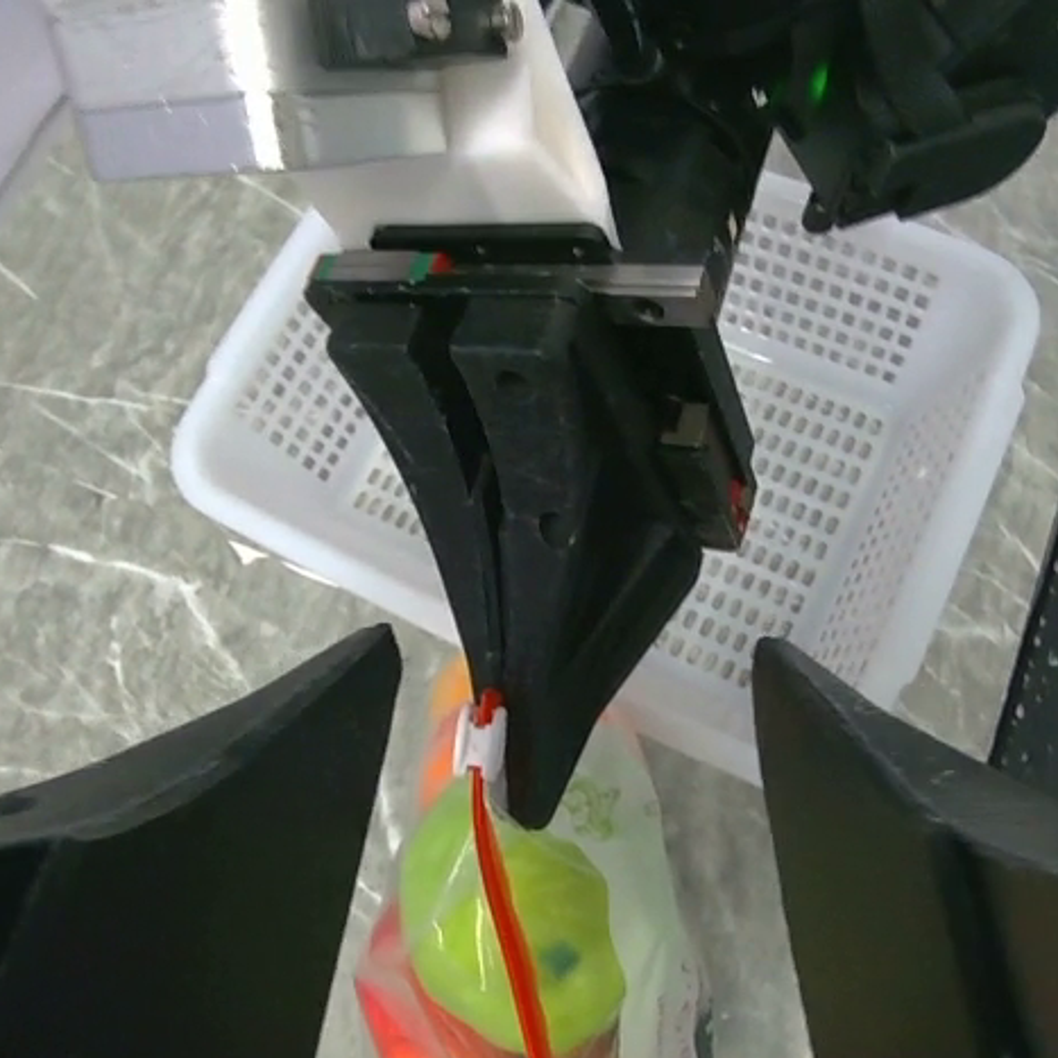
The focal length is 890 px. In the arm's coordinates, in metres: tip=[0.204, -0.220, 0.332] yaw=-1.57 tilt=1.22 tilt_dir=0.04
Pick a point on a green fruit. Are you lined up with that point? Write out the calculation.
Green fruit: at (560, 896)
Going straight down, the gripper lands at: (612, 717)
Gap right in the image ≈ -0.014 m
Gap up in the image ≈ -0.041 m
Image right, in the arm's axes = (cos(yaw), sin(yaw)) = (cos(-1.57), sin(-1.57)) = (0.001, -1.000)
Image up, in the arm's axes = (-sin(yaw), cos(yaw)) = (1.000, 0.001)
Move = gap right × image right + gap up × image up = -0.014 × (0.001, -1.000) + (-0.041) × (1.000, 0.001) = (-0.041, 0.014) m
New position = tip + move = (0.204, -0.220) + (-0.041, 0.014) = (0.163, -0.206) m
Distance to move = √((-0.041)² + 0.014²) = 0.043 m
Lined up (within 0.02 m)? 0.043 ≥ 0.02, so no
